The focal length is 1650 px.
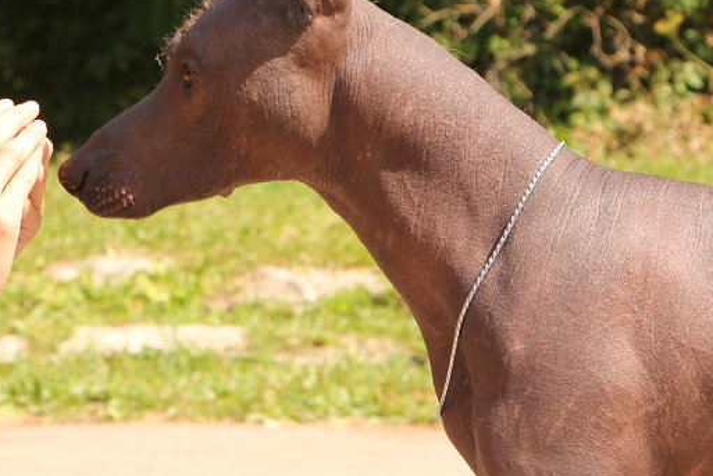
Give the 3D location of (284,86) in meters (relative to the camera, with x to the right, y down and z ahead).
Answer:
(-0.11, -0.24, 2.61)

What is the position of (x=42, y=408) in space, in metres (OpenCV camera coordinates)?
(-1.22, 0.66, 6.35)

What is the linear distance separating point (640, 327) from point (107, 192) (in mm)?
880

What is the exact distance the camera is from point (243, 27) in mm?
2599

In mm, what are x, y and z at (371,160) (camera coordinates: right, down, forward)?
(24, -123, 2644)

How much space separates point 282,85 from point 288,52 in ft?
0.18

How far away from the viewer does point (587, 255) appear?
2537 millimetres

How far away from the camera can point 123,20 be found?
13804 millimetres

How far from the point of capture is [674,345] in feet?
8.22

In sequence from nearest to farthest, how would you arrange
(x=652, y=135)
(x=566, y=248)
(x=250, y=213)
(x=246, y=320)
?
1. (x=566, y=248)
2. (x=246, y=320)
3. (x=250, y=213)
4. (x=652, y=135)

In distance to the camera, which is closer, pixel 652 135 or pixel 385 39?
pixel 385 39

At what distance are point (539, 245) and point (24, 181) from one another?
81cm

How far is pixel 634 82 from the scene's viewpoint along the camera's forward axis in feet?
37.6

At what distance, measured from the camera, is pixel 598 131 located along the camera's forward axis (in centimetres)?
1129

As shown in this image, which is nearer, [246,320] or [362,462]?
[362,462]

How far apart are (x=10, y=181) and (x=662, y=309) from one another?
3.23ft

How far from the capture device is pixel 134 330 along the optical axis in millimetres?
7239

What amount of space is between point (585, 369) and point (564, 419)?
79mm

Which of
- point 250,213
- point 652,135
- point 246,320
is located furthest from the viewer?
point 652,135

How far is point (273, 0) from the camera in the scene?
2.59m

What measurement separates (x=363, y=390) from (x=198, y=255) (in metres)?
1.87

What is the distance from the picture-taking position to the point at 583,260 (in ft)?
8.30
